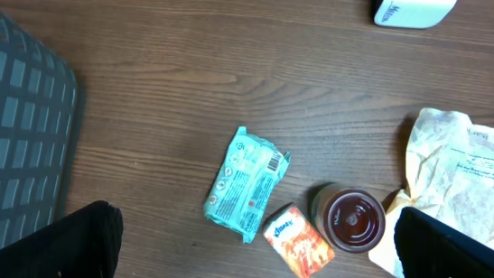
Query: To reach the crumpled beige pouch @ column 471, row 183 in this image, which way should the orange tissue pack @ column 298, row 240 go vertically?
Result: up
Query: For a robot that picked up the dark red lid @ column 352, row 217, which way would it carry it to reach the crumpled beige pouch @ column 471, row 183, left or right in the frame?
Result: right
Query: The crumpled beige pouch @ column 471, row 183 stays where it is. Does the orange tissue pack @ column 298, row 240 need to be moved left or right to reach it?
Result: right
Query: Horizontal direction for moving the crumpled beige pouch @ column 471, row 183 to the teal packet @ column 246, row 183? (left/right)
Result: left
